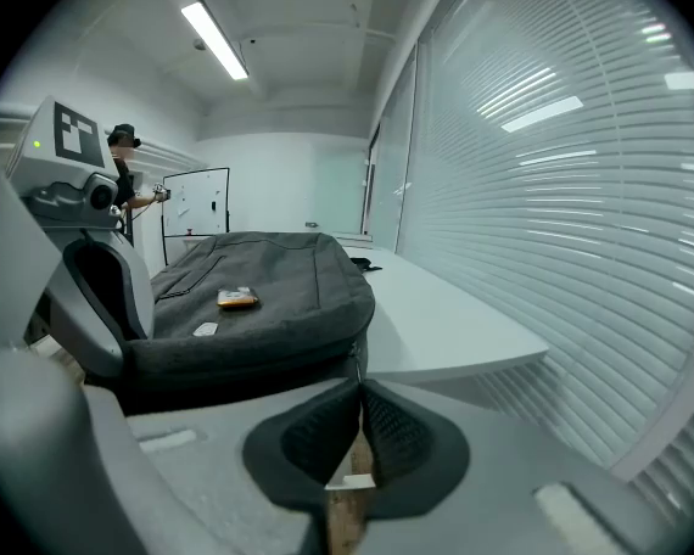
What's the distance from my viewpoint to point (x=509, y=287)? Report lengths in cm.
30.1 cm

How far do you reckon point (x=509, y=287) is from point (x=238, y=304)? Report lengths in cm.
47.0 cm

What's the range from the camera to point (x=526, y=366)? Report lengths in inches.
8.8 in

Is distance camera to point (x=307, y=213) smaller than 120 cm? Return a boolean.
false

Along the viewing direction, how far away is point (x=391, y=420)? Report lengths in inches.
2.6 in

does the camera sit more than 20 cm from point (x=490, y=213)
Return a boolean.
true

